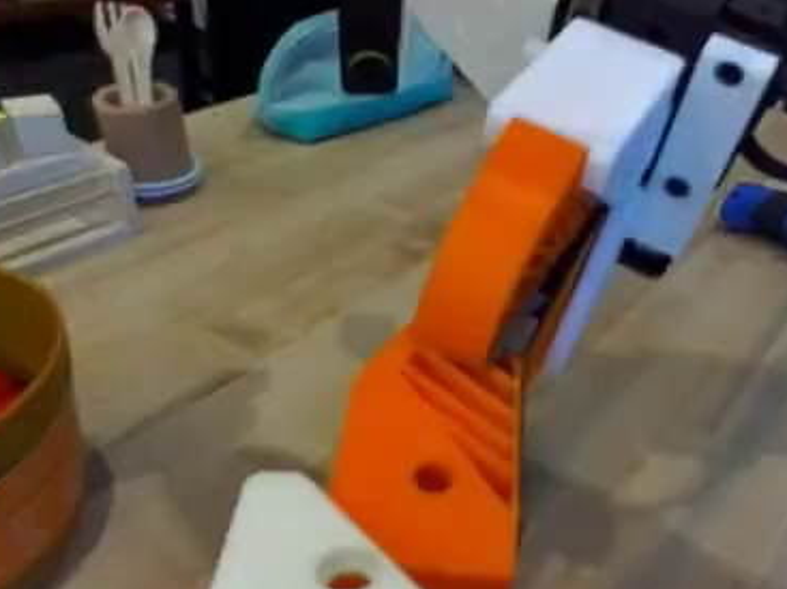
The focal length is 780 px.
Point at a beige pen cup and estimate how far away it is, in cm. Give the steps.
Location: (140, 129)
Edges: (104, 140), (184, 124)
Apparent size = sqrt((184 - 104)^2 + (140 - 124)^2) = 82 px
Physical size ≈ 5.6 cm
Distance = focal length * physical size / apparent size = 780 * 5.6 / 82 = 53.3 cm
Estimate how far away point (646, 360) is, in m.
0.483
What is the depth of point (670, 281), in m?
0.561
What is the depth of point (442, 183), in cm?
65.1
